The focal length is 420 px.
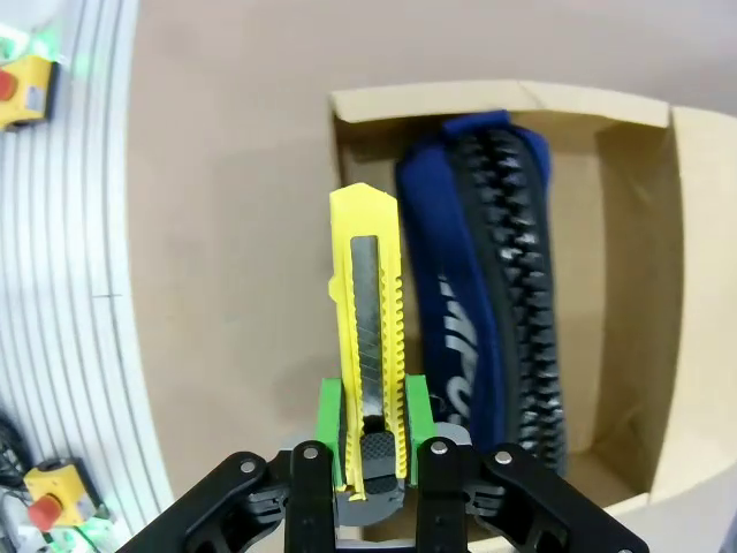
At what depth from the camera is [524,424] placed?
0.168 metres

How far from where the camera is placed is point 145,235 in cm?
25.3

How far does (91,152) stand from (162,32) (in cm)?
20.7

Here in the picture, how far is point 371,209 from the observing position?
12.4 centimetres

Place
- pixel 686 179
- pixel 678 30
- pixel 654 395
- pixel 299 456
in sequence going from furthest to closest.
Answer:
pixel 678 30 → pixel 654 395 → pixel 686 179 → pixel 299 456

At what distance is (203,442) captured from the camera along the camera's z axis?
10.65 inches

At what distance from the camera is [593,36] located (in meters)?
0.241

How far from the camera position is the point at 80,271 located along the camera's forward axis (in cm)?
38.3

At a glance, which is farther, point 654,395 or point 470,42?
point 470,42

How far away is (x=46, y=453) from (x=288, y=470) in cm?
54.9

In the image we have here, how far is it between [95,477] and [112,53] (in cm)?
51.4

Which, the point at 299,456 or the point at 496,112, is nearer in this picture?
the point at 299,456

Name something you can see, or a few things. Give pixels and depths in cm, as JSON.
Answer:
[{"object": "yellow-and-black utility knife", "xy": [366, 334], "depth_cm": 13.3}]

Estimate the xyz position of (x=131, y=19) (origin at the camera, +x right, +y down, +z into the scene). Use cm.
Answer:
(-26.8, -29.9, 34.6)

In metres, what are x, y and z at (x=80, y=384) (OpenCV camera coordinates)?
(-0.340, 0.118, 0.397)

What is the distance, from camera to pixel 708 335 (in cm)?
18.4

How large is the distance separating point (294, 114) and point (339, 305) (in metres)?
0.169

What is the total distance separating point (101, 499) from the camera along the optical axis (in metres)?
0.412
